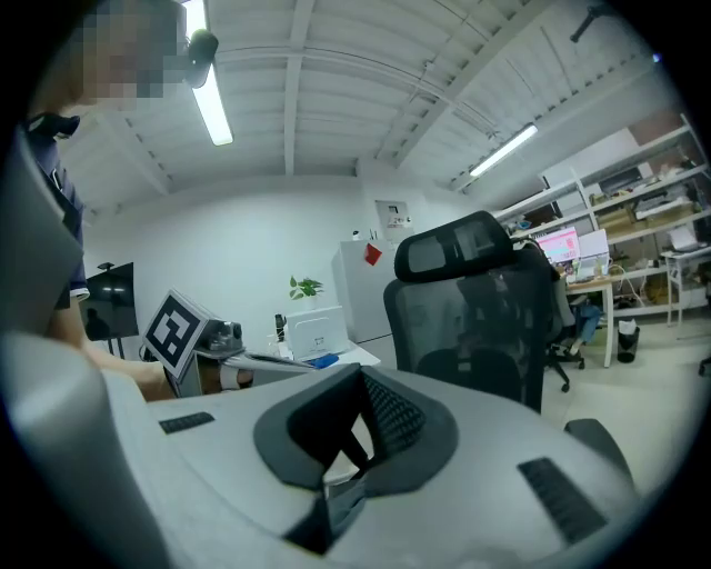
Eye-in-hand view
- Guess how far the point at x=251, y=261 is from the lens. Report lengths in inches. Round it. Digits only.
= 62
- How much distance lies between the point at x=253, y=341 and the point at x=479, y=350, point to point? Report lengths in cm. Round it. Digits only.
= 183
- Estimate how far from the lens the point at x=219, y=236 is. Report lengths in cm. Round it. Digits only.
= 148
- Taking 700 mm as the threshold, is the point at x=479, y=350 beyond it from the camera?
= Nope.
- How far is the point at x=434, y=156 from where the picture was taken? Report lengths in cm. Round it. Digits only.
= 199
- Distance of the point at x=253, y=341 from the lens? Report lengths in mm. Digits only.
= 1497
